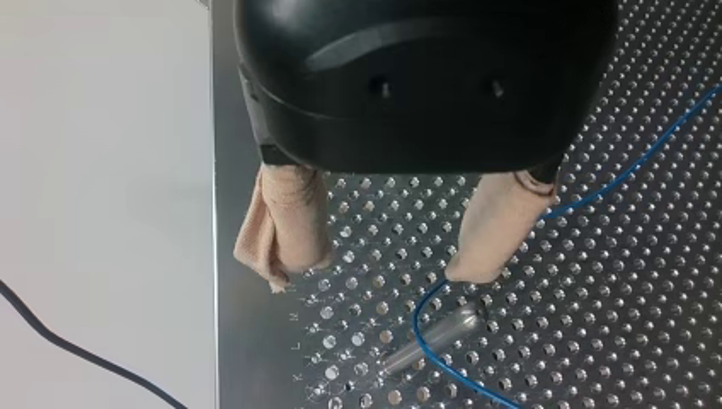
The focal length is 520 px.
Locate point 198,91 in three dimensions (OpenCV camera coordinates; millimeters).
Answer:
(-137, -105, 421)

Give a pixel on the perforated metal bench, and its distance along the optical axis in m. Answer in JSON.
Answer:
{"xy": [596, 299], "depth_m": 0.404}

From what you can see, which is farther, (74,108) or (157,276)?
(74,108)

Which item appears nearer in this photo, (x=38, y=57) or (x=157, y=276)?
(x=157, y=276)

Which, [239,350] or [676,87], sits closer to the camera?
[239,350]

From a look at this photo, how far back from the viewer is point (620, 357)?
1.276 feet

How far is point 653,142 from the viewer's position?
480mm

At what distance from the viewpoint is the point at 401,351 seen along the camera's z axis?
30.2 cm

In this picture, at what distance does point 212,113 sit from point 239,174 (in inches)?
2.43

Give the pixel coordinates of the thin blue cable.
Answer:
(629, 171)

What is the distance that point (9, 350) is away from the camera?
322 mm

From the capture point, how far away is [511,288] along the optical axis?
393 mm

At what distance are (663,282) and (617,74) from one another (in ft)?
0.685

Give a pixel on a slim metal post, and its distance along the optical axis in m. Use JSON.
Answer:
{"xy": [431, 336], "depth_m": 0.247}

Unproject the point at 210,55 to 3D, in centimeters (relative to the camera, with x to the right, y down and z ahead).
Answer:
(-12.9, -13.6, 42.8)

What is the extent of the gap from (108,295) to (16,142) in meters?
0.138

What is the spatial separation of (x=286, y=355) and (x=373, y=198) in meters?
0.134

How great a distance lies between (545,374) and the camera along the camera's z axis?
0.372 meters

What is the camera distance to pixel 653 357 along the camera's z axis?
15.54 inches

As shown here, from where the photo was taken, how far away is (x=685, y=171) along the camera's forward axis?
1.556 ft
